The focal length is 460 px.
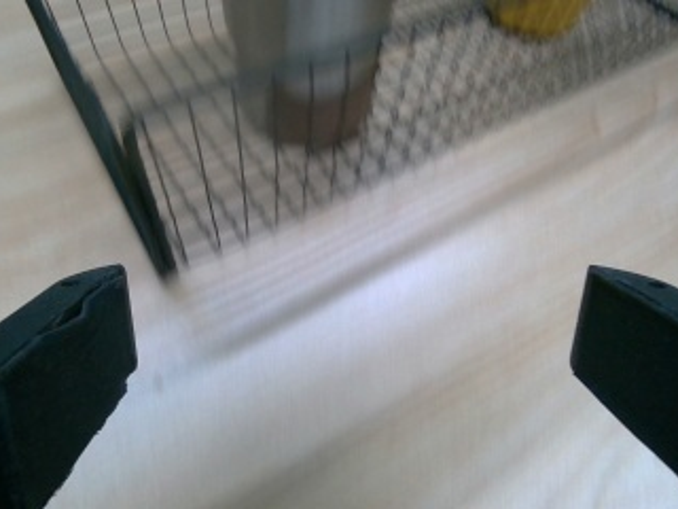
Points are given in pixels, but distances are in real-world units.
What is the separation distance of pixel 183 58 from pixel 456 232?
0.174 meters

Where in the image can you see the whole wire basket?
[208, 160]

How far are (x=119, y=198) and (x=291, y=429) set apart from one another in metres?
0.122

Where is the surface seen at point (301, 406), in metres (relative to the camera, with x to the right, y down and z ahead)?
(-0.013, 0.052, 0.158)

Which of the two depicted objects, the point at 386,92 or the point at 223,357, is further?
the point at 386,92

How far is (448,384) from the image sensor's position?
169 millimetres

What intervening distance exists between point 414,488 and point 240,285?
0.309 feet

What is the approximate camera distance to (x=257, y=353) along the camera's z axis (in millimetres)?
166

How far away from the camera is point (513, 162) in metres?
0.233

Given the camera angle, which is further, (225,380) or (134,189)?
(225,380)

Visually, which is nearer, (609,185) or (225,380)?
(225,380)

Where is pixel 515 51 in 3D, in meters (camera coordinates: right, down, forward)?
(0.105, -0.121, 0.282)

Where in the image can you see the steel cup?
(308, 64)

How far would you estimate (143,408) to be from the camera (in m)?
0.151

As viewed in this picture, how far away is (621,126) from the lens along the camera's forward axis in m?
0.257

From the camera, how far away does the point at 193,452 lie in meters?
0.146

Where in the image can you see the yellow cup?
[537,11]

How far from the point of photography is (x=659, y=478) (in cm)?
16.0

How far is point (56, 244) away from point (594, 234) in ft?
0.762

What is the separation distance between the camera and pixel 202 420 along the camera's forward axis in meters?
0.151
